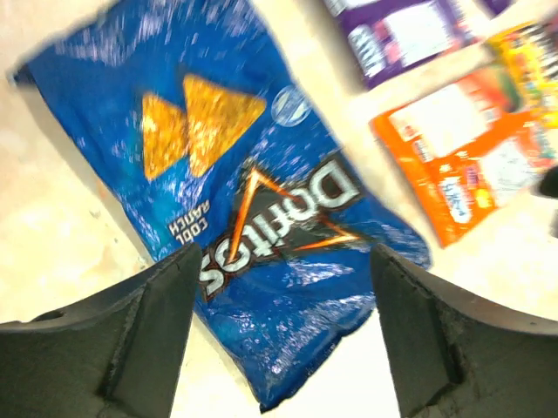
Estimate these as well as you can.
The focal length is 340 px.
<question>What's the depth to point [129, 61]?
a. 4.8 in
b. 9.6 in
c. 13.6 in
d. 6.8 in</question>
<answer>b.</answer>
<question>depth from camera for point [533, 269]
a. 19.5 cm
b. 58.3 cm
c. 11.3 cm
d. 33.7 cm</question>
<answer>d.</answer>
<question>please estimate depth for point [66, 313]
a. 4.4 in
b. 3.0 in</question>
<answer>b.</answer>
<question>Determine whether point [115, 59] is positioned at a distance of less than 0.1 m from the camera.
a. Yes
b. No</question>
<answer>b.</answer>
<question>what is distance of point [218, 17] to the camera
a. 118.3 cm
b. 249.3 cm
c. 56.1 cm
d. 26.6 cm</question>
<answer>d.</answer>
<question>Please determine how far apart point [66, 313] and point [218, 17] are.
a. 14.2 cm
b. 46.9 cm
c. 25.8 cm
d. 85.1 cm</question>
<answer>c.</answer>
